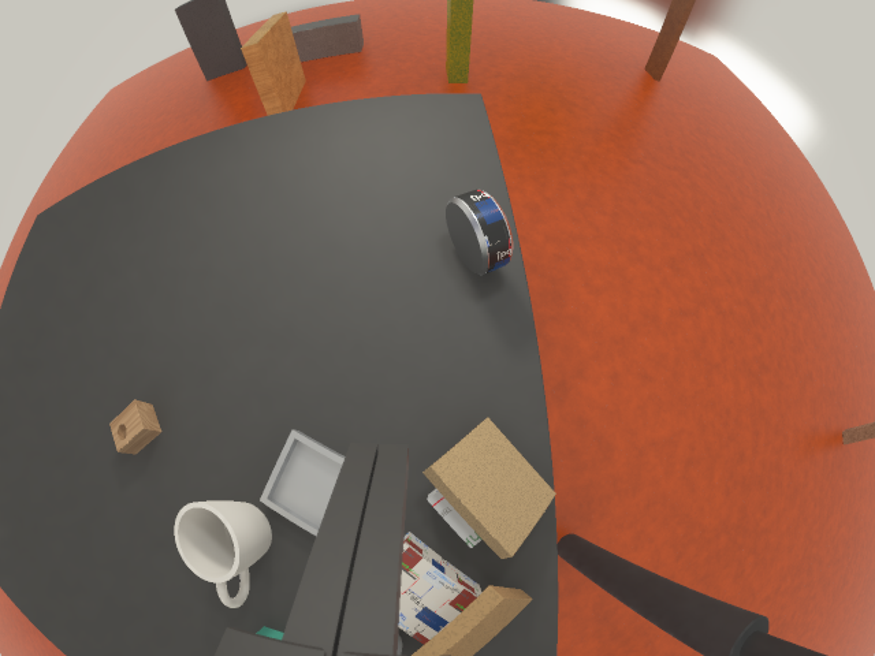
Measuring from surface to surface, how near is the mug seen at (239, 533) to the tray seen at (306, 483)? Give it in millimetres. 13 millimeters
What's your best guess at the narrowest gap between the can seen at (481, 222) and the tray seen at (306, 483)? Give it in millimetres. 218 millimeters
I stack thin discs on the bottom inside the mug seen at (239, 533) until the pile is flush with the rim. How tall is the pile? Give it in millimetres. 71 millimeters
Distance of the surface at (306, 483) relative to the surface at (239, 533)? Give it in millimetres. 85 millimeters
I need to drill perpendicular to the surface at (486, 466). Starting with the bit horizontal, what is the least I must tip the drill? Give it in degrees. 56 degrees
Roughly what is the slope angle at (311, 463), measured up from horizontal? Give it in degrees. 0 degrees
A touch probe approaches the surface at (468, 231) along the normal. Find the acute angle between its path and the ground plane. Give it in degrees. 1 degree
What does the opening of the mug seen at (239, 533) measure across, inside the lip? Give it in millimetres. 64 millimeters
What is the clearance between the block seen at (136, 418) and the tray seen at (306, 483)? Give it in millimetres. 165 millimeters
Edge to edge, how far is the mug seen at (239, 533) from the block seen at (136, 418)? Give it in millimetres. 124 millimeters
